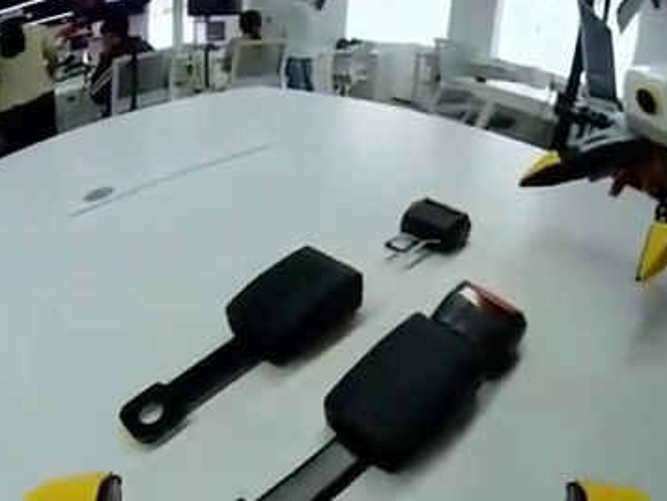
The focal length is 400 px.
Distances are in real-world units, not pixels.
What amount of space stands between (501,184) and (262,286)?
1.237 ft

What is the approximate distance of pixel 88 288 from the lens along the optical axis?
26.7cm

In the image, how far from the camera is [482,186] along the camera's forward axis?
18.25 inches

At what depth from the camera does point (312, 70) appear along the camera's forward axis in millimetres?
3276

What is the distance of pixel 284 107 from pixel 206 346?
26.81 inches

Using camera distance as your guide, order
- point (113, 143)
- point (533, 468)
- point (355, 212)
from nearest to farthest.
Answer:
point (533, 468) < point (355, 212) < point (113, 143)

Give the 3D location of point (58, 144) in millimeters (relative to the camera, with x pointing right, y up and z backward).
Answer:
(-562, 234, -654)

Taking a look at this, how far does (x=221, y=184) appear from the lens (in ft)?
1.412

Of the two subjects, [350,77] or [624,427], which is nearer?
[624,427]

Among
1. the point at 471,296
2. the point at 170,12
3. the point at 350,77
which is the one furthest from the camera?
the point at 170,12

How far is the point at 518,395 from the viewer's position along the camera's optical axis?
199mm

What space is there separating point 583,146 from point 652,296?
6.16 inches

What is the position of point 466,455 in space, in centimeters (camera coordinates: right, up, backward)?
(6.6, -9.9, -16.8)

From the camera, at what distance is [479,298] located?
0.224 m

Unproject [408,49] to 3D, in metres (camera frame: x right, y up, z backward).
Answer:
(0.762, 2.114, -3.708)

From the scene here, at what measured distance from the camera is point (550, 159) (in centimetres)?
30.5

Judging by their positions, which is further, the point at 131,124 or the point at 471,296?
the point at 131,124

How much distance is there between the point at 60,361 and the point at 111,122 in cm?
74.5

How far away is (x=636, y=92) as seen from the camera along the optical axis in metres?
0.244

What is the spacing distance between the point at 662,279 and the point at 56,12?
567.9 centimetres

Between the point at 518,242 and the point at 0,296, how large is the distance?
477 mm

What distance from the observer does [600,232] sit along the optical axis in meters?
0.387

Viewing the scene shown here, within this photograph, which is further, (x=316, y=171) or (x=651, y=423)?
(x=316, y=171)
